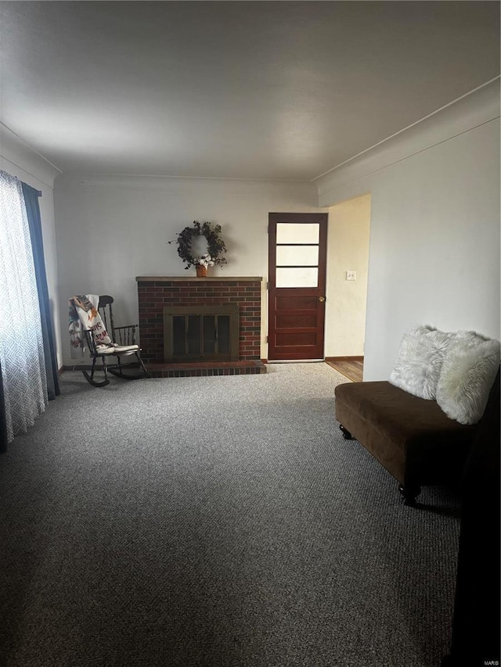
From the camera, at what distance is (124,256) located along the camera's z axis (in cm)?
589

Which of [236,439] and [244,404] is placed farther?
[244,404]

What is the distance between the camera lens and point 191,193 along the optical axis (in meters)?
5.90

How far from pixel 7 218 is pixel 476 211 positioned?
140 inches

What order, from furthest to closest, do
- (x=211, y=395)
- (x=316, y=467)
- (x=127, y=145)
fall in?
(x=211, y=395), (x=127, y=145), (x=316, y=467)

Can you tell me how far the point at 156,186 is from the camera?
229 inches

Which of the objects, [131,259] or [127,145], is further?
[131,259]

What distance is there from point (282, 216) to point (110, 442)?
3.82 meters

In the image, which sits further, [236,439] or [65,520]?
[236,439]

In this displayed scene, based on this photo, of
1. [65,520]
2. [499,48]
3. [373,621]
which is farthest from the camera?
[65,520]

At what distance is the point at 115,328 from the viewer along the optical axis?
5.84m

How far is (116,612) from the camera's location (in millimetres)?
1853

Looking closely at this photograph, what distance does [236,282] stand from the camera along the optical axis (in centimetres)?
600

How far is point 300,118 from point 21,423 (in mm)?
3240

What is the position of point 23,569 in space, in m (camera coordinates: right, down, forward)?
(-1.06, 1.10, 2.11)

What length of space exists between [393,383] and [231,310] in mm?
2909

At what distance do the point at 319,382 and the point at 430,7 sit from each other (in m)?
4.01

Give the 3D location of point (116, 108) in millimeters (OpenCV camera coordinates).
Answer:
(-877, -1473, 2959)

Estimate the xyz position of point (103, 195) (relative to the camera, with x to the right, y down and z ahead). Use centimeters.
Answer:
(-186, -175, 574)

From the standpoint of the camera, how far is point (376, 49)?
214cm

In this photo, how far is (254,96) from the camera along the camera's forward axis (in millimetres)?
2758

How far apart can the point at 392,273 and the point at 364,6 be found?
2.65 meters

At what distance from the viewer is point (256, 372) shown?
572cm
